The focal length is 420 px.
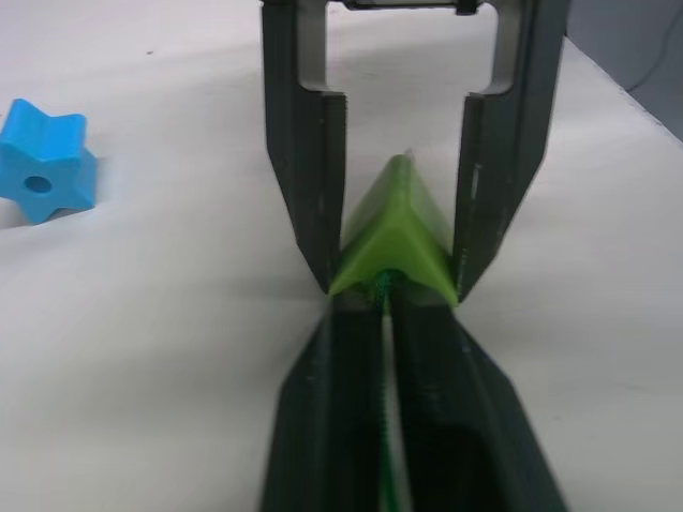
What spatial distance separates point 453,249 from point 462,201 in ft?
0.04

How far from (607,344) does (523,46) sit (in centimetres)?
7.0

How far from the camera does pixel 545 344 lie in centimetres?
10.0

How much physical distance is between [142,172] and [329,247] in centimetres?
10.0

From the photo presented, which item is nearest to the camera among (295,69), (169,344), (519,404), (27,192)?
(519,404)

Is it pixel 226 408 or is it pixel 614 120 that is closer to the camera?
pixel 226 408

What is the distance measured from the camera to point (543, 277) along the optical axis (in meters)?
0.11

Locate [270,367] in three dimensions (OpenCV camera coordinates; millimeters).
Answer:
(-17, 27, 104)

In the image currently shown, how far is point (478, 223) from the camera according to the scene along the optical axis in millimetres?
94

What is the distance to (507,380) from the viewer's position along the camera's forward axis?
0.220ft

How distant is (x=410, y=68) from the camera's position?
0.626 ft

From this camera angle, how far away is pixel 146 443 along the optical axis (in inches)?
3.81

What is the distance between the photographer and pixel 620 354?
0.322 ft

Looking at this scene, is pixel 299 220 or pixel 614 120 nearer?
pixel 299 220

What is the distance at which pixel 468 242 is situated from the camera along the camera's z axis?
96 mm

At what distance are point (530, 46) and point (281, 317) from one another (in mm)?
83

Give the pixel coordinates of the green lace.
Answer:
(386, 286)

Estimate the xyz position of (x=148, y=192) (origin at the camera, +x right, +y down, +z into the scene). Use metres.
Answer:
(-0.070, -0.023, 0.154)
